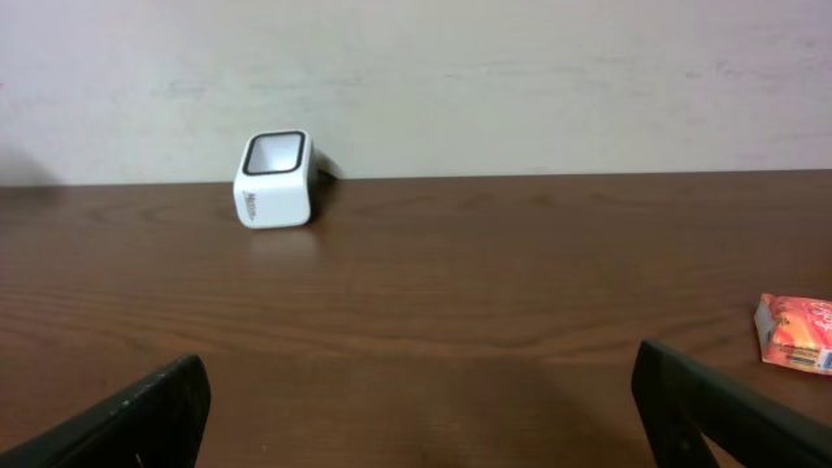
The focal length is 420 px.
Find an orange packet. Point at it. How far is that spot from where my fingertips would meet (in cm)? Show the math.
Where the fingertips would meet: at (411, 387), depth ≈ 9.5 cm
Orange packet: at (794, 333), depth ≈ 28.3 cm
Ahead = object depth - fingertip depth = 28.3 - 9.5 = 18.8 cm
Right of the fingertips ≈ 26.0 cm
Down from the fingertips ≈ 3.4 cm
Straight-line distance = √(ahead² + right² + down²) = √(18.8² + 26.0² + 3.4²) = 32.3 cm
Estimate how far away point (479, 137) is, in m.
0.57
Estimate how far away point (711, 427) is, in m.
0.07
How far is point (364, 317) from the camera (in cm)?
36.8
